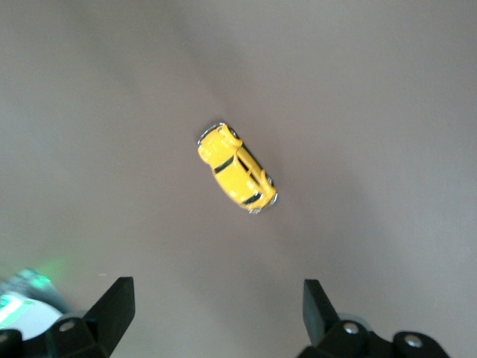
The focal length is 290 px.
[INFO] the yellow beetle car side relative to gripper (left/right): Right
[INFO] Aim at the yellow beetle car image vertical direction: Up
